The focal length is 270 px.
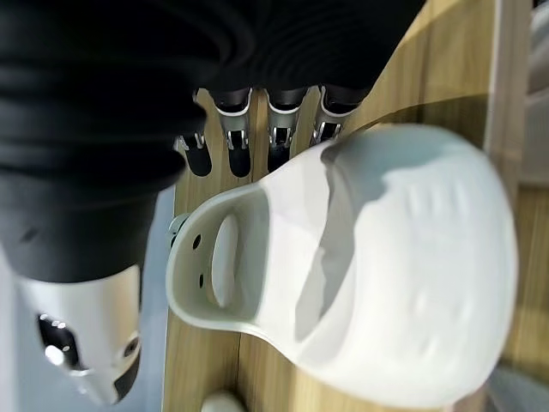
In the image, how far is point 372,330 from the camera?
0.097 metres

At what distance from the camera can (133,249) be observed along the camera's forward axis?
6.3 centimetres

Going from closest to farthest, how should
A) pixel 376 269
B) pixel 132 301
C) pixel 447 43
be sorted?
pixel 132 301, pixel 376 269, pixel 447 43

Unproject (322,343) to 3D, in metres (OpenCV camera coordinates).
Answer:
(0.025, 0.052, 0.112)

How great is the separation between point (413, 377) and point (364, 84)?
0.103 m

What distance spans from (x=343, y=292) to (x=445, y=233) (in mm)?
41

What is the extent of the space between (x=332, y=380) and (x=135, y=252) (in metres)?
0.093

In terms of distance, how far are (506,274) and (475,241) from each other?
14 mm

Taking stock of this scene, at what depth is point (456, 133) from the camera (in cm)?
13.4

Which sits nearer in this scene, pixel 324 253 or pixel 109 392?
pixel 109 392

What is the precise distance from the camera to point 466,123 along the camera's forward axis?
0.432ft

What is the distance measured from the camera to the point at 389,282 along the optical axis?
0.095 m

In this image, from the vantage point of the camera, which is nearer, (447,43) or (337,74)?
(337,74)

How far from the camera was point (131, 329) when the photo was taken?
0.073m

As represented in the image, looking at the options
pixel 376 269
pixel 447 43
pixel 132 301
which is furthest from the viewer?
pixel 447 43

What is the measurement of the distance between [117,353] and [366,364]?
84mm

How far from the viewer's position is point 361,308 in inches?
3.89

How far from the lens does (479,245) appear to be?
0.301ft

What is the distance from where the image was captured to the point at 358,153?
10.9 centimetres

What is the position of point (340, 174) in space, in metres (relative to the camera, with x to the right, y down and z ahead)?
(0.032, -0.018, 0.110)

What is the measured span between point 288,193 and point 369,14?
0.259ft

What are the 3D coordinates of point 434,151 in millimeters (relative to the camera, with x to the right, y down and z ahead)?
(65, -25, 102)
